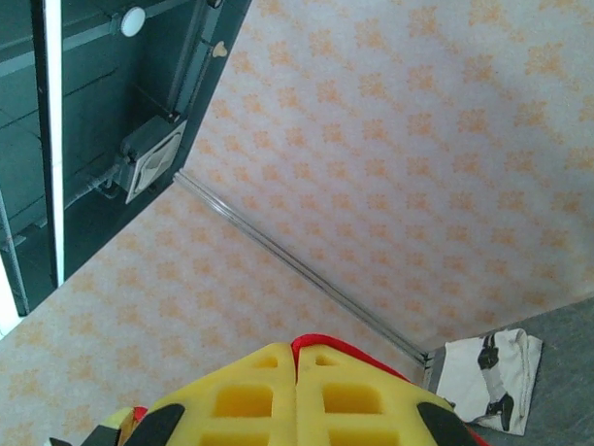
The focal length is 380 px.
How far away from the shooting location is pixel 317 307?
112.8cm

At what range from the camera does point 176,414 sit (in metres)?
0.06

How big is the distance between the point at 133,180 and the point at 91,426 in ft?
13.16

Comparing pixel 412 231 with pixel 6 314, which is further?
pixel 6 314

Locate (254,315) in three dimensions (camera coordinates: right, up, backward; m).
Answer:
(-0.113, -0.247, -1.022)

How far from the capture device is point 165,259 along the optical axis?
980 millimetres

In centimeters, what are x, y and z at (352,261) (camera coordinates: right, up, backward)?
(15.7, -10.9, -107.3)

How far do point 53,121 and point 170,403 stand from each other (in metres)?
2.65

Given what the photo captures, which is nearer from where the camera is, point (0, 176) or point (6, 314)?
point (0, 176)

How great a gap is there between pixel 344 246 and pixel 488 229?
1.208 ft

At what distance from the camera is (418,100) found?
0.71 m

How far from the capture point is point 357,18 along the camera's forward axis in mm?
659

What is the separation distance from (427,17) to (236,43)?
382 millimetres

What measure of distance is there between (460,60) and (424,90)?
7.8 centimetres

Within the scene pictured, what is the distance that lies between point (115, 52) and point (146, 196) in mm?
1906

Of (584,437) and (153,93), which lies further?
(153,93)

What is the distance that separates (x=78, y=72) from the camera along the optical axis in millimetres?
3129

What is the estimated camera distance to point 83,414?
0.75 m

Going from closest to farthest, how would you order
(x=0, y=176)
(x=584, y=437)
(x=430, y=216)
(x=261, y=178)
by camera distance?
(x=584, y=437), (x=430, y=216), (x=261, y=178), (x=0, y=176)

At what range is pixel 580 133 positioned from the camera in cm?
63.2

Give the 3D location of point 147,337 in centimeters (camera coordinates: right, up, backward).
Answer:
(-34.3, -26.2, -87.0)

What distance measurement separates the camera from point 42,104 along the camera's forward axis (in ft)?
6.86

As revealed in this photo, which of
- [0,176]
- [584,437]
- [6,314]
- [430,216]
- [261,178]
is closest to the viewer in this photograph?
[584,437]
